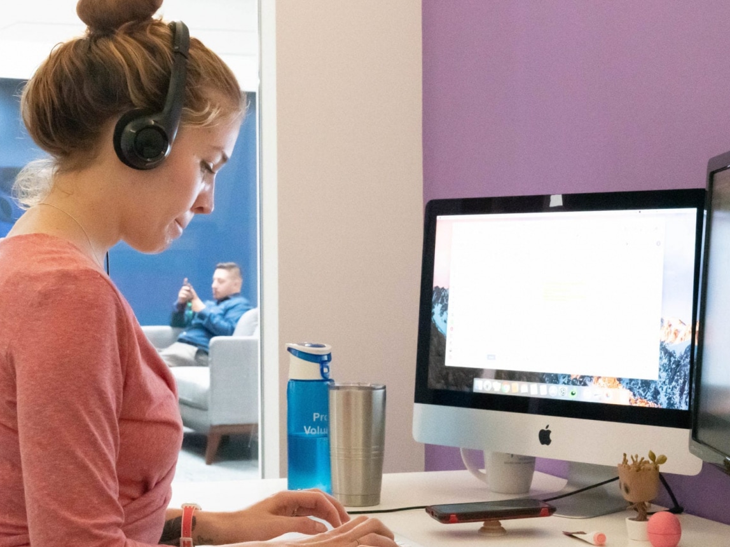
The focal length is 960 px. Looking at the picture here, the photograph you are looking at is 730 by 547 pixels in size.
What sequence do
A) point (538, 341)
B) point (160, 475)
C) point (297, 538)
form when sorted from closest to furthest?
1. point (160, 475)
2. point (297, 538)
3. point (538, 341)

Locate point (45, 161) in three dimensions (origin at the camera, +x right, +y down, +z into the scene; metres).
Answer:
(-0.37, -0.13, 1.13)

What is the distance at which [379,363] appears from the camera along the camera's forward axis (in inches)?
91.4

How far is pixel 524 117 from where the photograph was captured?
6.47ft

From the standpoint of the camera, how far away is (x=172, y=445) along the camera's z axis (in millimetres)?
1053

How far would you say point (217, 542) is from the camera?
1.29m

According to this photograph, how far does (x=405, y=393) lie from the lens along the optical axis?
2339mm

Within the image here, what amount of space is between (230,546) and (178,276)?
2.57 m

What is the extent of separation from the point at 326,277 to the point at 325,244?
79 millimetres

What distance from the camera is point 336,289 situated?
231cm

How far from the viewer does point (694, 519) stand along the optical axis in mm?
1444

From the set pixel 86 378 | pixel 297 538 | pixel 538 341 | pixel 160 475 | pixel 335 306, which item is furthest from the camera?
pixel 335 306

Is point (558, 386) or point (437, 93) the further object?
point (437, 93)

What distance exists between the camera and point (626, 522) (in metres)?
1.34

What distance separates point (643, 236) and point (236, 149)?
1609 millimetres

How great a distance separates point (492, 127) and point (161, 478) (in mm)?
1273

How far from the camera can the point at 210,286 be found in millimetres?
3450

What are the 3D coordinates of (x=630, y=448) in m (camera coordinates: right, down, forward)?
(0.38, 0.25, 1.37)

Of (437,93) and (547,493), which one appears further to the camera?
(437,93)

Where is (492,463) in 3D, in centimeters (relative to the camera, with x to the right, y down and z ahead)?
(21, 32, 160)

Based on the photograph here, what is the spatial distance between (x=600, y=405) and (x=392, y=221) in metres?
1.04

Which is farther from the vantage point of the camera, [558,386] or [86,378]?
[558,386]

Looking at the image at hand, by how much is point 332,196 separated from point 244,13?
1.04 meters
